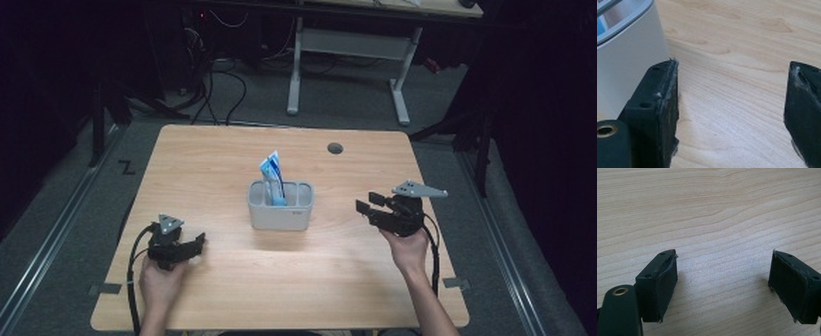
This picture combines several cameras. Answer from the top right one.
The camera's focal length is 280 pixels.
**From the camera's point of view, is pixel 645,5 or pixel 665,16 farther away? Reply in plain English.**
Of pixel 665,16 and pixel 645,5, the camera is farther from pixel 665,16.

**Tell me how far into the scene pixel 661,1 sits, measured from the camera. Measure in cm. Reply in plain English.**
Seen from the camera, pixel 661,1 lies at a depth of 40.1 centimetres.

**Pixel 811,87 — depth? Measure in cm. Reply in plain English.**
The distance from the camera to pixel 811,87 is 8.6 centimetres.

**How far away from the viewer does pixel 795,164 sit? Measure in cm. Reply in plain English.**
Seen from the camera, pixel 795,164 lies at a depth of 22.7 centimetres.

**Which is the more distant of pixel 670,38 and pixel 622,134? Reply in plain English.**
Between pixel 670,38 and pixel 622,134, the object deeper in the scene is pixel 670,38.

